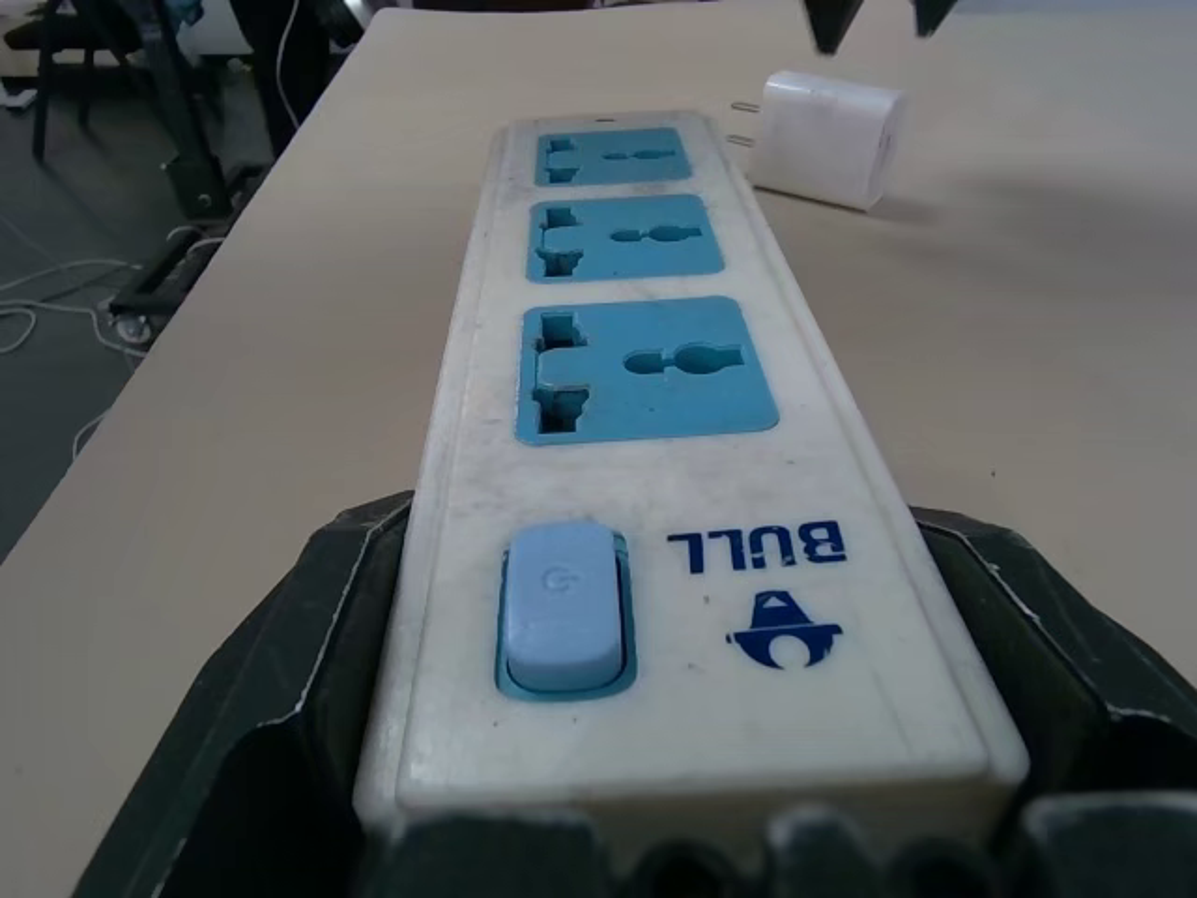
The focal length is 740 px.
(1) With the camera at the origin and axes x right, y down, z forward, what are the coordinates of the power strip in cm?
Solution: (0.8, 1.6, 6.7)
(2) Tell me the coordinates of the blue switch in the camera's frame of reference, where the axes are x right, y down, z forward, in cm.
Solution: (-0.2, 1.6, 6.4)
